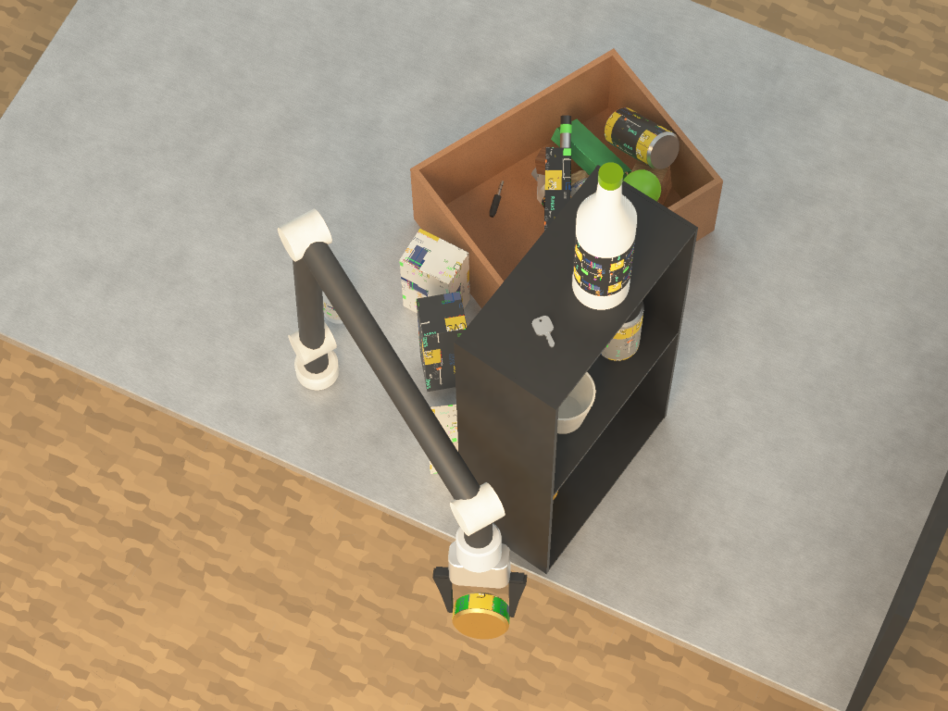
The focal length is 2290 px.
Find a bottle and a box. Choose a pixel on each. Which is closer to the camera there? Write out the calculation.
Bottle: at (604, 243), depth ~ 285.5 cm
Box: at (433, 269), depth ~ 358.6 cm
Compare the depths: 285.5 < 358.6
Answer: bottle
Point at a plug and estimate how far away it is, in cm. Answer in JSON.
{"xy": [495, 201], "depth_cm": 380.9}
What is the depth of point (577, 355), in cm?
299.9
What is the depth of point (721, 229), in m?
3.80
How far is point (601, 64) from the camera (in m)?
3.75
